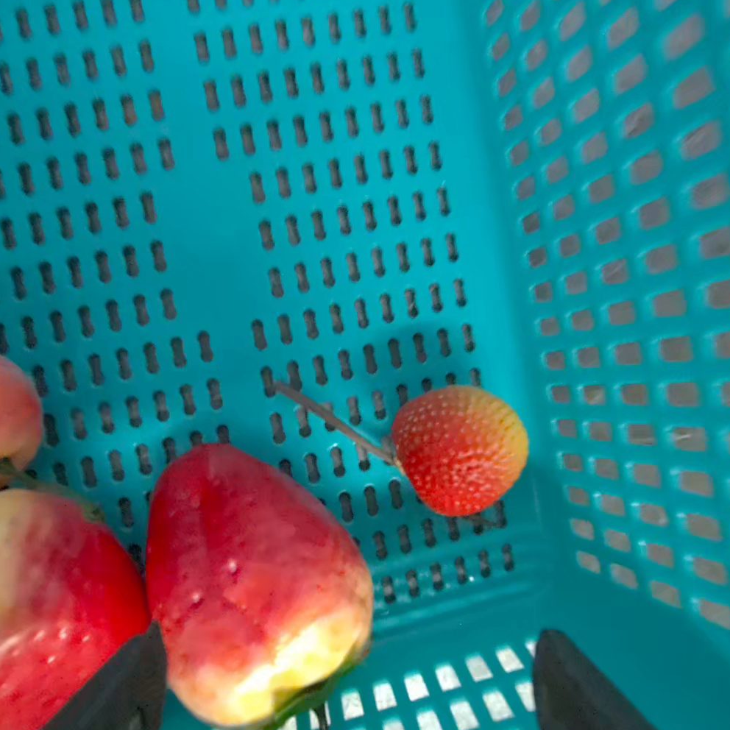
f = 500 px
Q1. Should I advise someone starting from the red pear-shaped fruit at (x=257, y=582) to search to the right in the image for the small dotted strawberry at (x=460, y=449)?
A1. yes

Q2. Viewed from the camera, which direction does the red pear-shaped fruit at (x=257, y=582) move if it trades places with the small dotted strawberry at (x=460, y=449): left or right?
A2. right

